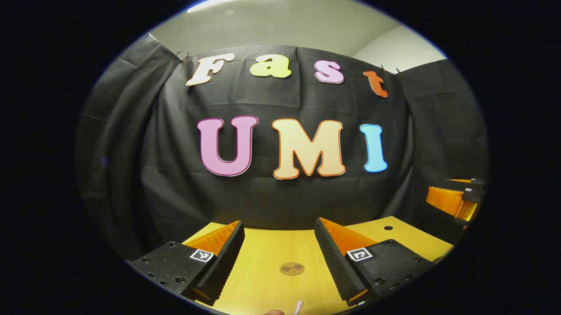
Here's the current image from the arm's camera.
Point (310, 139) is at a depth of 62.3 centimetres.
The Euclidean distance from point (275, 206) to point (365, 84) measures 96.9 centimetres.
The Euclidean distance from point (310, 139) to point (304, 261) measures 58.1 centimetres.
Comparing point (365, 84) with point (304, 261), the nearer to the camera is point (304, 261).
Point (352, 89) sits 63.6 centimetres from the camera.
